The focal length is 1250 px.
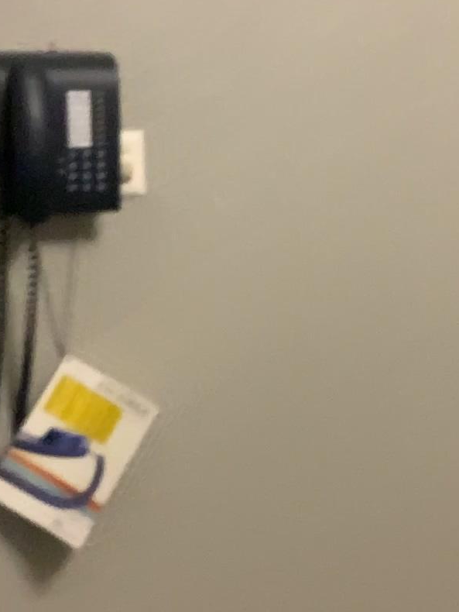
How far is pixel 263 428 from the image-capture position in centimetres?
182

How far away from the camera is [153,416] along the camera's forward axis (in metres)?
1.76

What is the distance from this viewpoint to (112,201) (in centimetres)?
169

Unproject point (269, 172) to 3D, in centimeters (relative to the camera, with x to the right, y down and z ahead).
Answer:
(6, -19, 177)

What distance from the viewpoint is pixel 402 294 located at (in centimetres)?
186

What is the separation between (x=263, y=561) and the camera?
184cm

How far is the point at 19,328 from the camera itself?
1.68 m

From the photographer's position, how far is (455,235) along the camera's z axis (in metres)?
1.88

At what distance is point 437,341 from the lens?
189cm

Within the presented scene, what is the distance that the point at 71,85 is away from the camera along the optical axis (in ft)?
5.25
